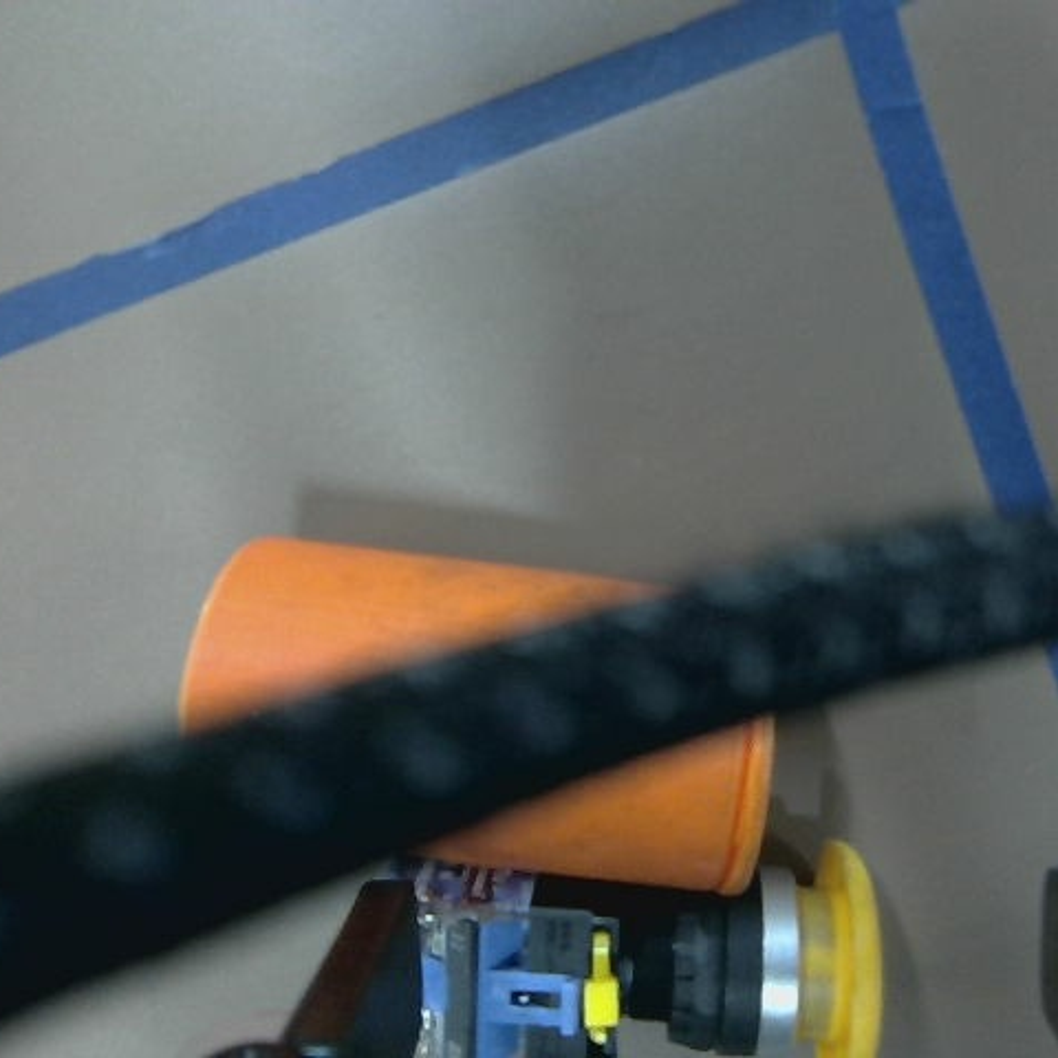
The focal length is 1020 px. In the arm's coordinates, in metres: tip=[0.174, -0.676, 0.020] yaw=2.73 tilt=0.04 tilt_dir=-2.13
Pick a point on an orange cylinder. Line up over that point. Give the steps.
Orange cylinder: at (300, 616)
Going straight down, the gripper lands at: (722, 899)
Offset right in the picture ≈ -0.058 m
Offset up in the picture ≈ 0.049 m
Picture right, in the arm's axes = (cos(yaw), sin(yaw)) = (cos(2.73), sin(2.73)) = (-0.916, 0.400)
Picture up, in the arm's axes = (-sin(yaw), cos(yaw)) = (-0.400, -0.916)
Move = offset right × picture right + offset up × picture up = -0.058 × (-0.916, 0.400) + 0.049 × (-0.400, -0.916) = (0.034, -0.068) m
New position = tip + move = (0.174, -0.676) + (0.034, -0.068) = (0.208, -0.744) m
Distance to move = √(0.034² + (-0.068)²) = 0.076 m
Lined up already (within 0.02 m)? 0.076 ≥ 0.02, so no
